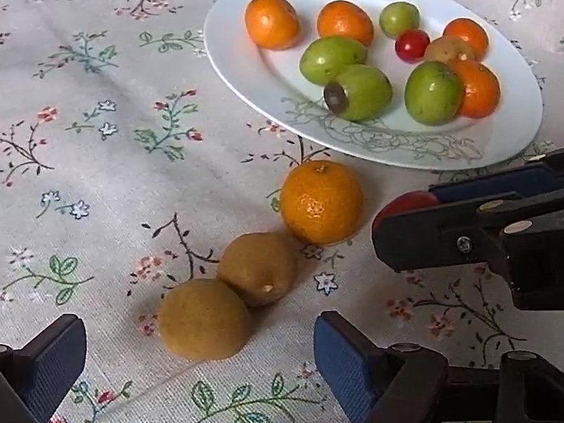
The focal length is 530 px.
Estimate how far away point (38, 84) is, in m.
0.27
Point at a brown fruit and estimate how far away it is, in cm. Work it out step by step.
Location: (258, 264)
Opposite edges: (217, 270), (296, 270)
Apparent span = 296 - 217 = 79 px
True span ≈ 2.8 cm
Distance from the camera = focal length · true span / apparent span = 530 · 2.8 / 79 = 18.8 cm
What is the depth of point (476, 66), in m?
0.25
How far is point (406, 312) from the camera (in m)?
0.19
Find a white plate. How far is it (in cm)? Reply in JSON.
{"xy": [266, 78], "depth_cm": 26.8}
